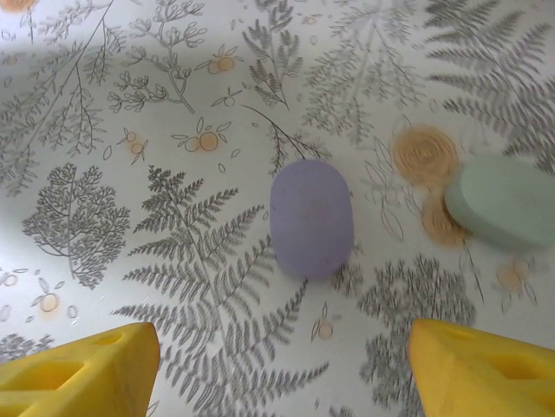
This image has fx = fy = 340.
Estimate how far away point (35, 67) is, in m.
0.222
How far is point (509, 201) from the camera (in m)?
0.166
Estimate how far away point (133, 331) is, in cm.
8.3
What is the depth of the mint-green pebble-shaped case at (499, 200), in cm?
17.6
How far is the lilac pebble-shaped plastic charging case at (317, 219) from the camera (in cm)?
16.6
